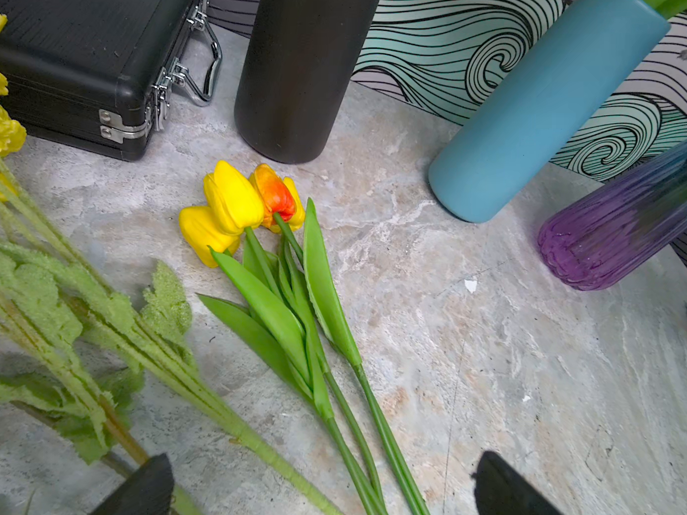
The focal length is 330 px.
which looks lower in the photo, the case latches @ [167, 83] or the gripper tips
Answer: The gripper tips.
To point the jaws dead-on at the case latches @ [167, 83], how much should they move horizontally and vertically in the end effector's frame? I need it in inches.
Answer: Left: 5.3 inches and up: 3.8 inches.
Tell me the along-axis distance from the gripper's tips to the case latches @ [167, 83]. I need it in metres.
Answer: 0.263 metres.
